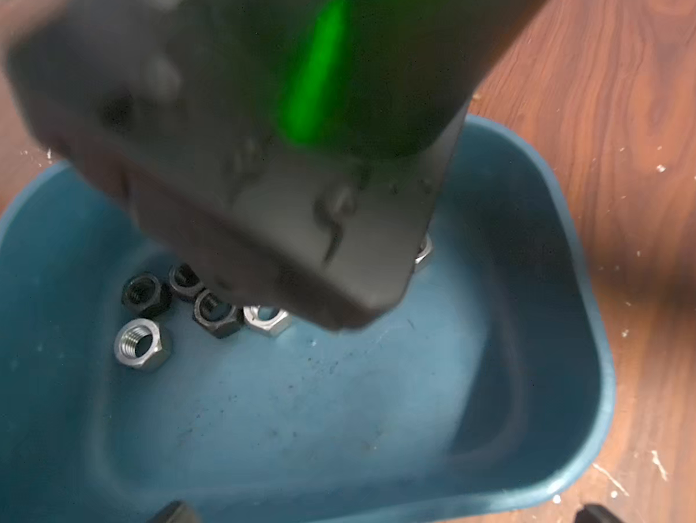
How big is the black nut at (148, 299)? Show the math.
Actual size ≈ 2.6 cm
Endpoints: (128, 280), (162, 312)
Apparent size = √((162 − 128)² + (312 − 280)²) = 47 px
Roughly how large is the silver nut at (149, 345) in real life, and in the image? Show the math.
Actual size ≈ 2.9 cm
Endpoints: (116, 337), (170, 351)
Apparent size = √((170 − 116)² + (351 − 337)²) = 56 px
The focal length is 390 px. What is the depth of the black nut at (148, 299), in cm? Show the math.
Distance from the camera = focal length × actual size ÷ apparent size = 390 × 2.6 ÷ 47 = 21.6 cm
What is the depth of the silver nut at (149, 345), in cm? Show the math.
Distance from the camera = focal length × actual size ÷ apparent size = 390 × 2.9 ÷ 56 = 20.2 cm
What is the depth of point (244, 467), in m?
0.192
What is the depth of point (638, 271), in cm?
23.7
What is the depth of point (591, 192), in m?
0.258
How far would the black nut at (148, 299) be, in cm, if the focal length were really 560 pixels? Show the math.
Distance from the camera = focal length × actual size ÷ apparent size = 560 × 2.6 ÷ 47 = 31.0 cm
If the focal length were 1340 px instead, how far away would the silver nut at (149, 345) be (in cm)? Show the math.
Distance from the camera = focal length × actual size ÷ apparent size = 1340 × 2.9 ÷ 56 = 69.4 cm
